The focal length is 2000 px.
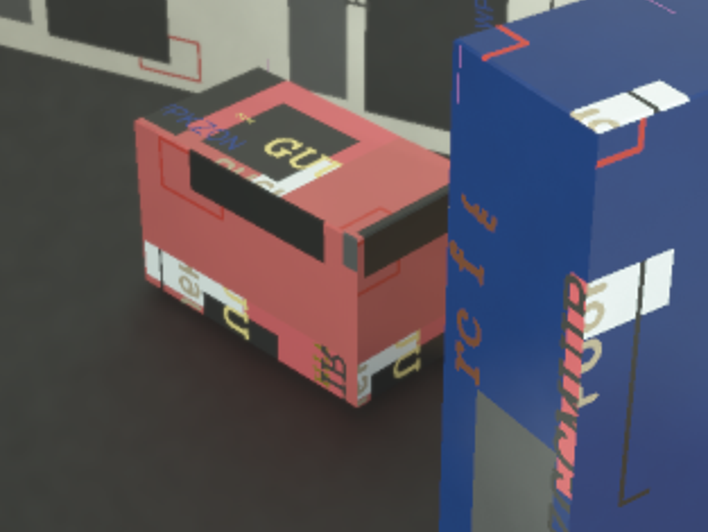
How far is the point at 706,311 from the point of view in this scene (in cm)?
52.5

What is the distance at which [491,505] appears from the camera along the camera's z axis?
1.855ft

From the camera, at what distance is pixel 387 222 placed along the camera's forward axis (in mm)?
715

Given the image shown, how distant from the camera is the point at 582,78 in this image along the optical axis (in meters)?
0.489

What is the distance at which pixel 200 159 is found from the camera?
2.480 feet

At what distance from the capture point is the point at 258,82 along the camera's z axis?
803 mm

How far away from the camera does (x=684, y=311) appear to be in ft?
1.703

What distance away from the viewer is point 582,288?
19.42 inches

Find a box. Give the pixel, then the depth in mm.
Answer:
(299,229), 727 mm
